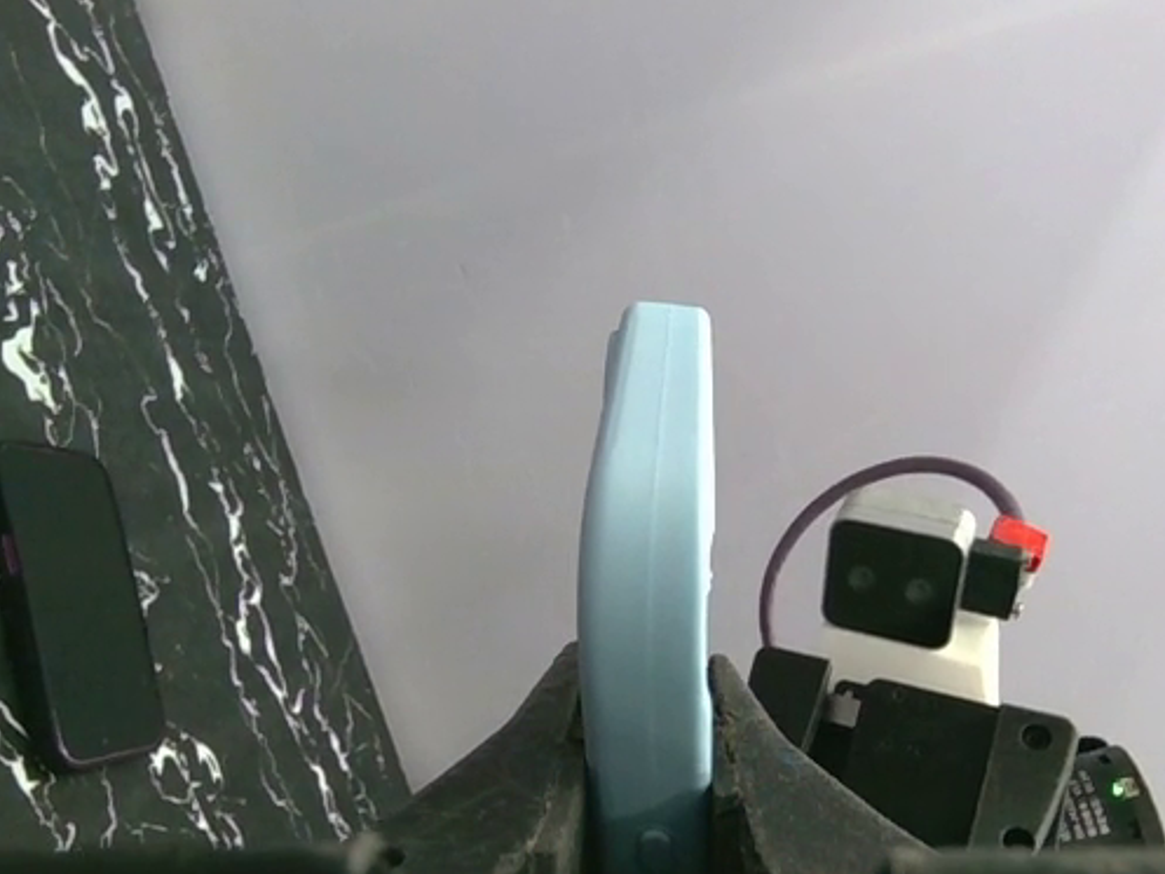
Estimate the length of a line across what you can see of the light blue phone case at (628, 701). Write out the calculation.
True size ≈ 1.2 cm
Endpoints: (583, 701), (710, 702)
Apparent size = √((710 - 583)² + (702 - 701)²) = 127 px
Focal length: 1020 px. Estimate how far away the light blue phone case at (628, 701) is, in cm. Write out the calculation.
Distance from the camera = focal length · true size / apparent size = 1020 · 1.2 / 127 = 9.6 cm
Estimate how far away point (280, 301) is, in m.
0.739
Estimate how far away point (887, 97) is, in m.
0.681
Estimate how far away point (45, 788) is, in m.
0.429
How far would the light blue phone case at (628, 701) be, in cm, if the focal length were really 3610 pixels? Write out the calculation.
Distance from the camera = focal length · true size / apparent size = 3610 · 1.2 / 127 = 34.1 cm
